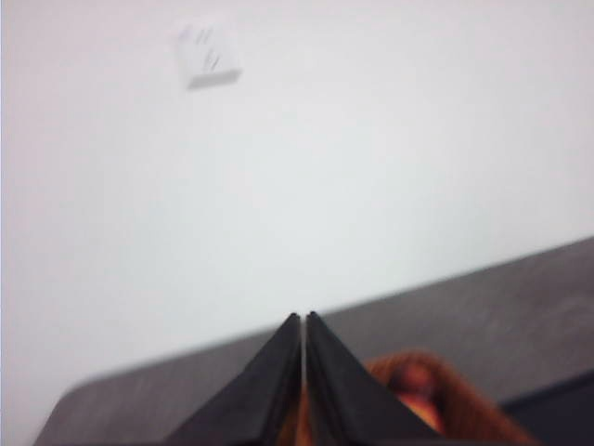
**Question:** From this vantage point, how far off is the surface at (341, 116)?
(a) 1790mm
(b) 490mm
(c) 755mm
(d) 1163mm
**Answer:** c

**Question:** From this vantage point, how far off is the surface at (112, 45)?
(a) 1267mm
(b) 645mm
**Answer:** b

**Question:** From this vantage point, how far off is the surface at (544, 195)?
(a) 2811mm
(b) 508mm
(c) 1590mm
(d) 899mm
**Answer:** d

